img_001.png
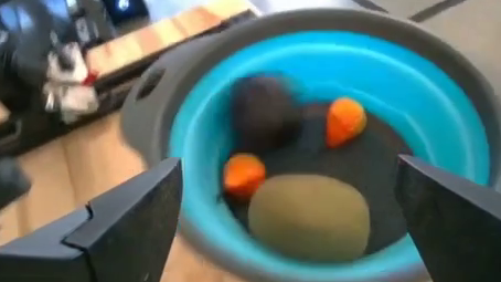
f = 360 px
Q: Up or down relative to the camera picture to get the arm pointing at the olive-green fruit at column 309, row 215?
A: down
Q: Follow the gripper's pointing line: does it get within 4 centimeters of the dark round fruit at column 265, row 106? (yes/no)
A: yes
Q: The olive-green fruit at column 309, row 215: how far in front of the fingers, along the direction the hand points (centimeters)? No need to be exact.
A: 7 centimeters
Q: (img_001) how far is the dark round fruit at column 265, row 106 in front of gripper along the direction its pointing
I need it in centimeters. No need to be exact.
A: 14 centimeters
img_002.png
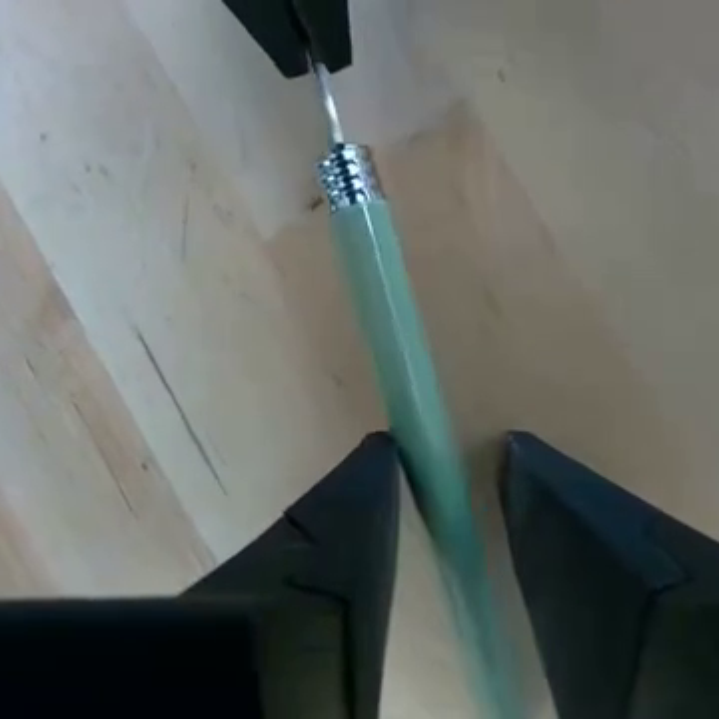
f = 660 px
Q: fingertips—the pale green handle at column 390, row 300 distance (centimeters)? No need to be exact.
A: 3 centimeters
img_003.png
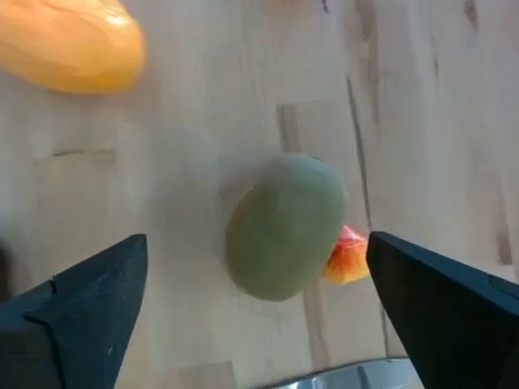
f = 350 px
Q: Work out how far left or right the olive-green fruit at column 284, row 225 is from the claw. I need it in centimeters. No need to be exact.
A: right: 1 centimeter
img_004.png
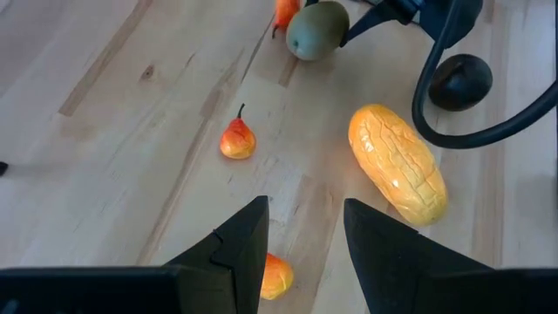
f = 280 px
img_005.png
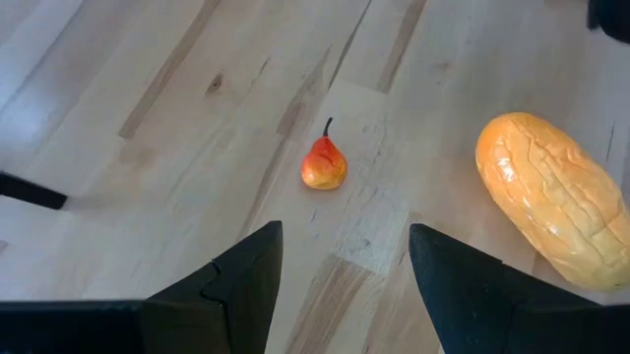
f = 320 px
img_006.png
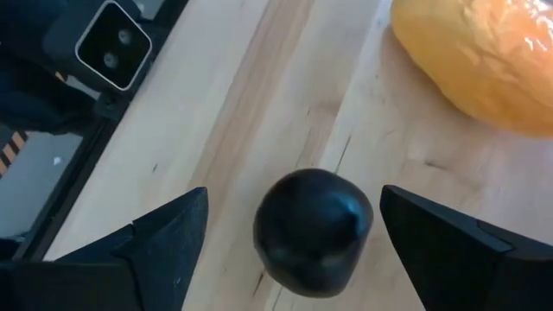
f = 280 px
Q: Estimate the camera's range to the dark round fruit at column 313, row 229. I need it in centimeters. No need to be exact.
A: 11 centimeters
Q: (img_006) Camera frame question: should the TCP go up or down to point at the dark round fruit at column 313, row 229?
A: down
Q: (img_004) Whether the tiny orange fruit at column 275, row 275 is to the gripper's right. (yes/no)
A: no
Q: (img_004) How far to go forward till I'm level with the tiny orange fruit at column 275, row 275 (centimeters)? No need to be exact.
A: 7 centimeters
